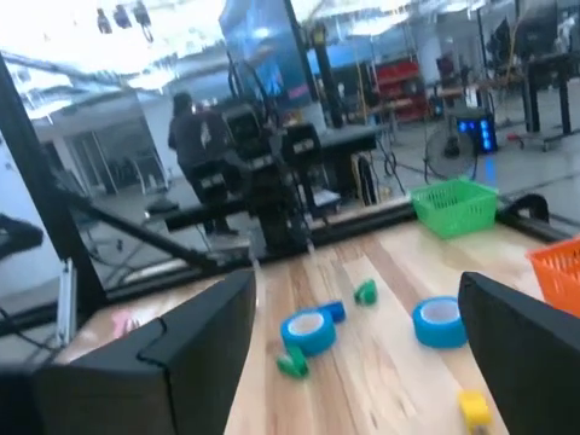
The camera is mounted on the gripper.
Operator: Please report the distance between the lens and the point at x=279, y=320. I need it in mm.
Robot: 529
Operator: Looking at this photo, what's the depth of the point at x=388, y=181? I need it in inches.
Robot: 167.8
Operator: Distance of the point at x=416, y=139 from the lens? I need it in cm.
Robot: 485.1
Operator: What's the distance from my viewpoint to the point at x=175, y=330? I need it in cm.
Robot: 7.1
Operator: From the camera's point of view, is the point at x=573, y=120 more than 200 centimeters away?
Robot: yes
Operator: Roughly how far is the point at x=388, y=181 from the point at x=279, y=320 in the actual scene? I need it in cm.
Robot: 393.1
